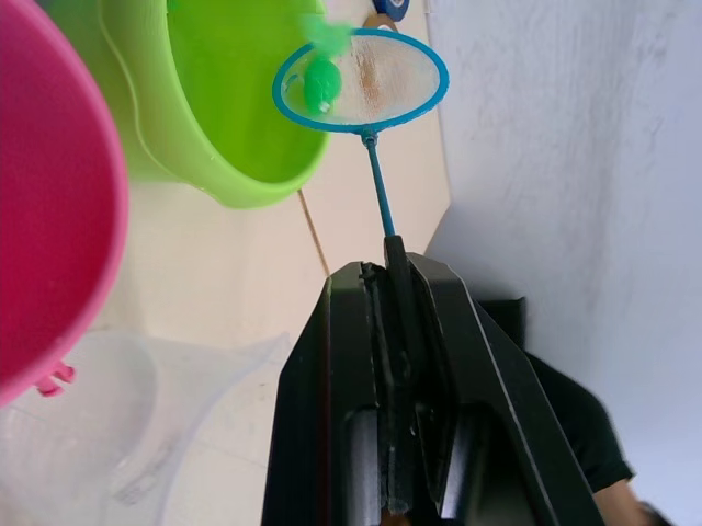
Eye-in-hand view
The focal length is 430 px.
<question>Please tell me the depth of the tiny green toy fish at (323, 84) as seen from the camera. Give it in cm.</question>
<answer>approx. 18.1 centimeters</answer>
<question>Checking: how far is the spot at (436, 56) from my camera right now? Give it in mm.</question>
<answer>approx. 191 millimeters</answer>
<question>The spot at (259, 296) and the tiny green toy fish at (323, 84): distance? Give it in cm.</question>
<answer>approx. 17.9 centimeters</answer>
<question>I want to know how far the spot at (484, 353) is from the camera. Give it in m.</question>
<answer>approx. 0.062 meters</answer>
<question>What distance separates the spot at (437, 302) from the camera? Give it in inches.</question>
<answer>approx. 2.7 inches</answer>
